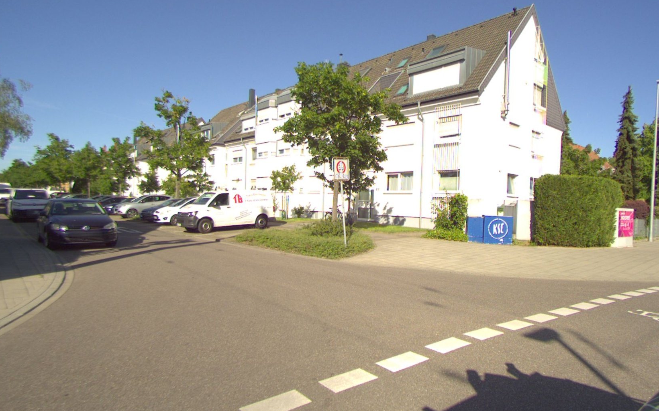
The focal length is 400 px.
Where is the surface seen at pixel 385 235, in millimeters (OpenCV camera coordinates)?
(2347, 1195, 16646)

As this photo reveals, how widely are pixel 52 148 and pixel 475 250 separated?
75950 millimetres

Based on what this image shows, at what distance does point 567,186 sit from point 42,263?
16.5 m

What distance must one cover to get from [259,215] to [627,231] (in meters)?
16.8

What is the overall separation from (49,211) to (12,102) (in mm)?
26087

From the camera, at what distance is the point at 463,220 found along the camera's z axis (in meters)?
16.0

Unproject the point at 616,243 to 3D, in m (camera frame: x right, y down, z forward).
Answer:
(12.16, 1.56, 16.63)

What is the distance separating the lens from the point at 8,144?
2987cm

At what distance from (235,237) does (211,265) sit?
248 inches

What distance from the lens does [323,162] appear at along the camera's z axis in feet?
52.4

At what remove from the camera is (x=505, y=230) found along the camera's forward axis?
1549 centimetres

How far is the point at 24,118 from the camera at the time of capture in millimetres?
31246

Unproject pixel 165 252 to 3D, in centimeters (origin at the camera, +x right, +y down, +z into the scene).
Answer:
(-450, 125, 1102)

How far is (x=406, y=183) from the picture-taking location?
2379 cm

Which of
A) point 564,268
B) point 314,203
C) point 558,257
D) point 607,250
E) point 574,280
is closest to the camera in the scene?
point 574,280

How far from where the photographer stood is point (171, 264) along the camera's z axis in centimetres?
921

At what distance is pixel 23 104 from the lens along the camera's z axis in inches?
1263

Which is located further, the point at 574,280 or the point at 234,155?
the point at 234,155

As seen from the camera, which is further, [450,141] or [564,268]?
[450,141]

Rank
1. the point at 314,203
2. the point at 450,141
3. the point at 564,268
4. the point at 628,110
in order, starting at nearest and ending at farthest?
1. the point at 564,268
2. the point at 450,141
3. the point at 314,203
4. the point at 628,110

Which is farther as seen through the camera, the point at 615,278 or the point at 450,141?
the point at 450,141

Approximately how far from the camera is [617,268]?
422 inches

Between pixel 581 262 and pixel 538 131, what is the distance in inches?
599
